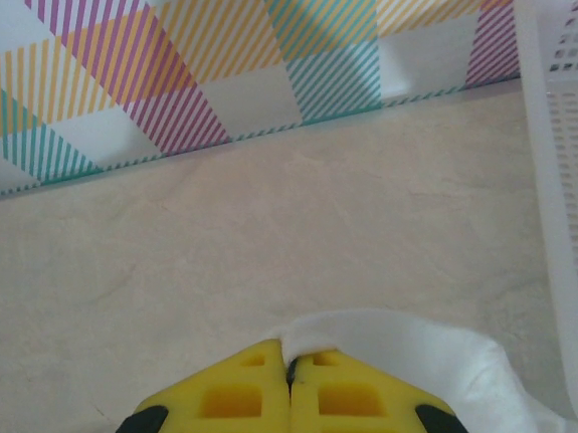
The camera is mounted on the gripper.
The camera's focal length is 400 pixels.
camera depth of the spot at pixel column 468, row 146 ... 37.2 centimeters
the spot at pixel column 298, row 302 vs the spot at pixel column 117, row 173 farther ... the spot at pixel column 117, row 173
the spot at pixel column 28, row 398 z-depth ... 37.3 centimeters
camera-to-spot at pixel column 151, row 247 distance ... 41.0 centimeters
distance from camera to the spot at pixel column 18, row 319 ... 41.2 centimeters
the spot at pixel column 28, row 398 / the spot at pixel column 89, row 100 distance ... 29.4 centimeters
point-to-point distance the spot at pixel column 18, row 319–the spot at pixel column 117, row 173 ... 19.1 centimeters
